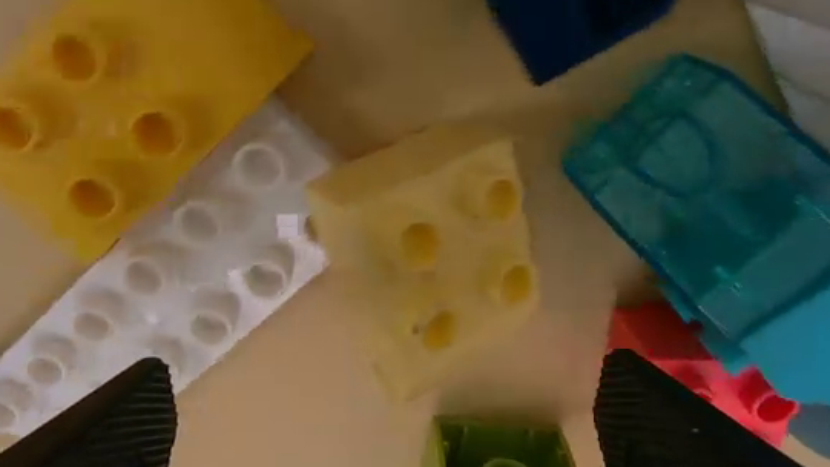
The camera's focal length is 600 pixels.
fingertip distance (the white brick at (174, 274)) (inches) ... 2.1
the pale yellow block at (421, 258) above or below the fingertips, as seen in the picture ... above
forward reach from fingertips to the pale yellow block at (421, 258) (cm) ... 1.6
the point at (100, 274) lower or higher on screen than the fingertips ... higher
